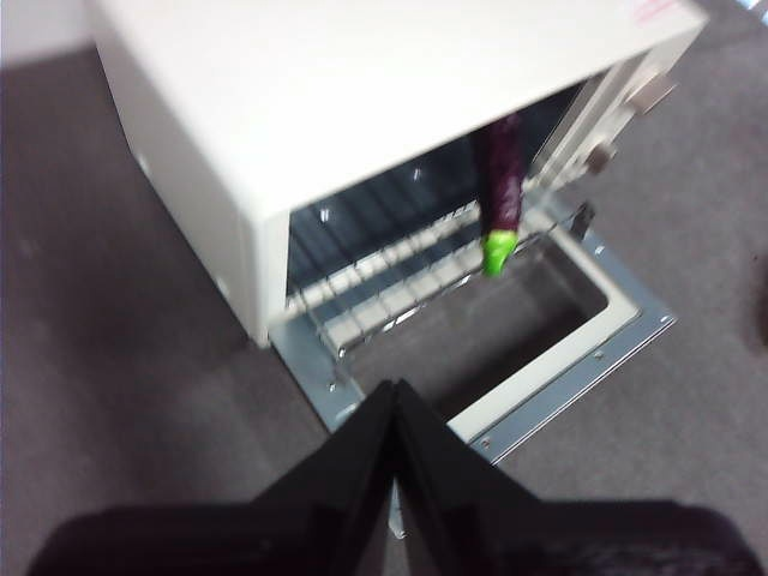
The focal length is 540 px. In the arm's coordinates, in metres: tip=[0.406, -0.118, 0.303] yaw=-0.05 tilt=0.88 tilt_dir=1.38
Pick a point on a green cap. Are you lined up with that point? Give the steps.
Green cap: at (499, 243)
Where the gripper would land if it went straight down: (325, 538)
Error right in the picture ≈ 0.110 m
Error up in the picture ≈ 0.186 m
Picture right, in the arm's axes = (cos(yaw), sin(yaw)) = (cos(-0.05), sin(-0.05)) = (0.999, -0.050)
Picture up, in the arm's axes = (-sin(yaw), cos(yaw)) = (0.050, 0.999)
Move = error right × picture right + error up × picture up = 0.110 × (0.999, -0.050) + 0.186 × (0.050, 0.999) = (0.119, 0.180) m
Goal = tip + move = (0.406, -0.118) + (0.119, 0.180) = (0.525, 0.062) m
Distance to move = √(0.119² + 0.180²) = 0.216 m
Lined up (within 0.02 m)? 0.216 ≥ 0.02, so no
